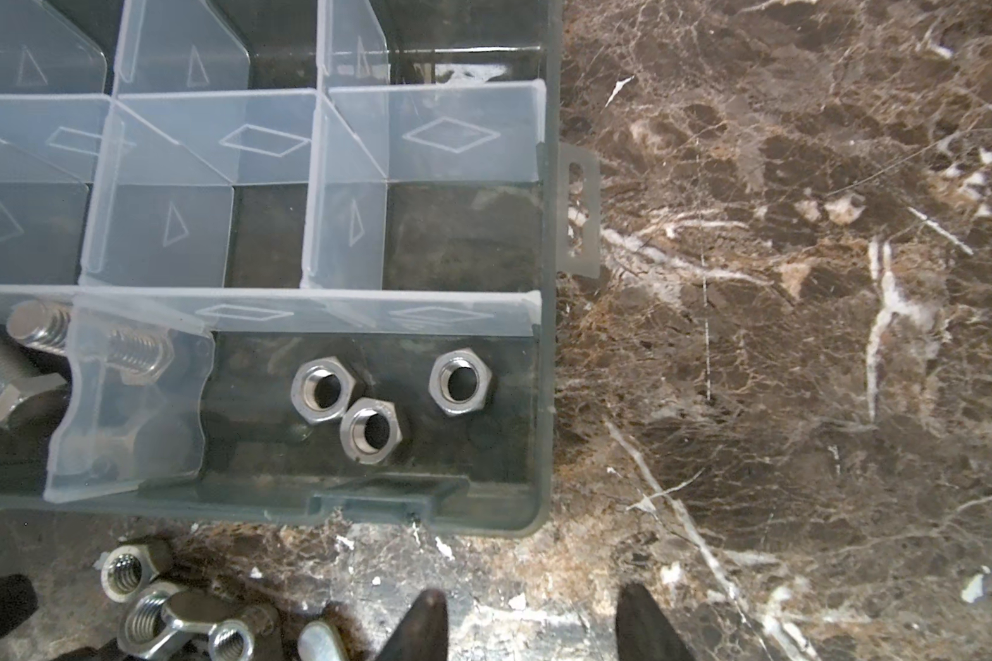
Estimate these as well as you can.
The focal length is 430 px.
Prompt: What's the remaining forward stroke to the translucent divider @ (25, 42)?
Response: 15.5 cm.

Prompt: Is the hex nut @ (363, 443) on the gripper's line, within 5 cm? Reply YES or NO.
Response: NO.

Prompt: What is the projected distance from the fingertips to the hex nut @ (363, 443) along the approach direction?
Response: 8.1 cm.

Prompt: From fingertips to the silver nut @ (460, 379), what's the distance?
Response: 10.3 cm.

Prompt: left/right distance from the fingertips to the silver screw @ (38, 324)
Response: 15.9 cm to the left.

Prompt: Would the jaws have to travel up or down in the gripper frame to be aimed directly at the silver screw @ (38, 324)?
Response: Up.

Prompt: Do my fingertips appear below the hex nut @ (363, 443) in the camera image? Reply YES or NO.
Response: YES.

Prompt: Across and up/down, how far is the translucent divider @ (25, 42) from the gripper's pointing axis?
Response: 20.7 cm to the left, 12.0 cm up.

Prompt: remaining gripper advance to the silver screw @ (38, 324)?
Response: 7.0 cm.

